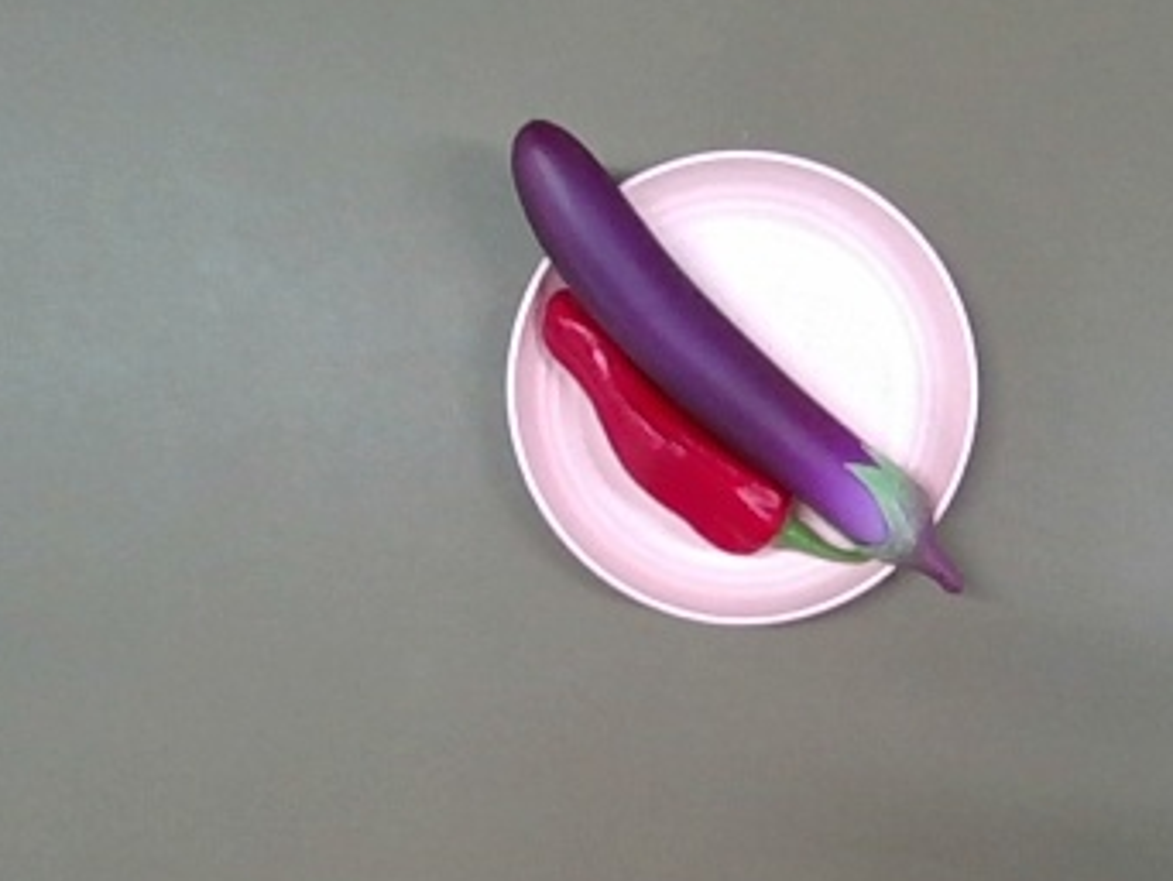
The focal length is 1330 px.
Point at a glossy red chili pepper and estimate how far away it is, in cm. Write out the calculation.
Pixel: (687, 471)
Endpoints: (647, 493), (702, 432)
Apparent size = sqrt((702 - 647)**2 + (493 - 432)**2) = 82 px
Actual size ~ 3.5 cm
Depth = focal length * actual size / apparent size = 1330 * 3.5 / 82 = 56.8 cm
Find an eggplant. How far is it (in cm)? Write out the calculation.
Pixel: (687, 347)
Endpoints: (512, 153), (924, 574)
Apparent size = sqrt((924 - 512)**2 + (574 - 153)**2) = 589 px
Actual size ~ 23.3 cm
Depth = focal length * actual size / apparent size = 1330 * 23.3 / 589 = 52.6 cm
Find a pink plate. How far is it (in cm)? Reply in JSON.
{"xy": [818, 265], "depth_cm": 57.1}
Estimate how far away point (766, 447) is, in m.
0.533
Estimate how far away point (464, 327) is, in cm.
57.6
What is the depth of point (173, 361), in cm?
57.1
